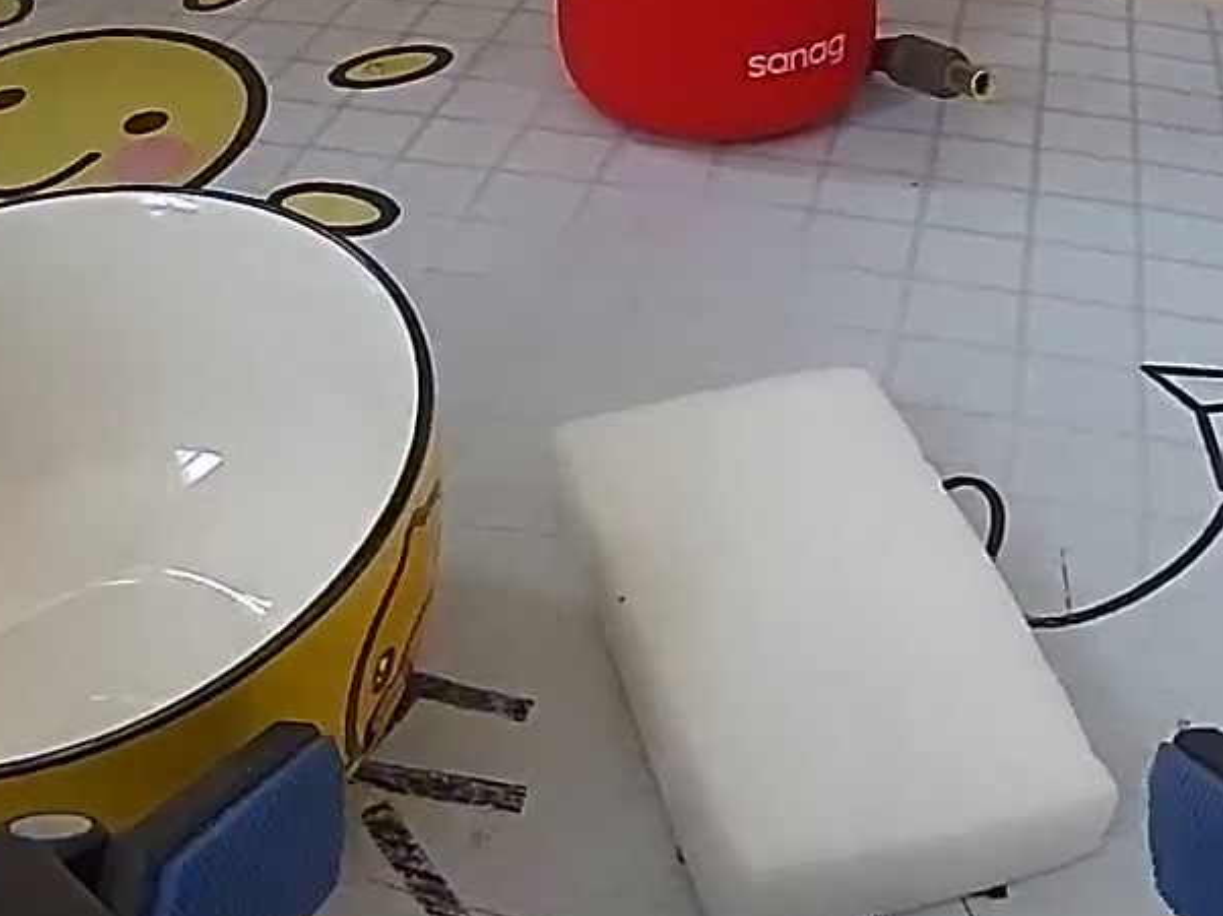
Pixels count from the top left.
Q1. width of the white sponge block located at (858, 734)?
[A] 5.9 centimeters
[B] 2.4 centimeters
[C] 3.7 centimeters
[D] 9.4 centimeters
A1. A

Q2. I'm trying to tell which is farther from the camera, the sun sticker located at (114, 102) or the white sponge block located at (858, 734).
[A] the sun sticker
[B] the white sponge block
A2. A

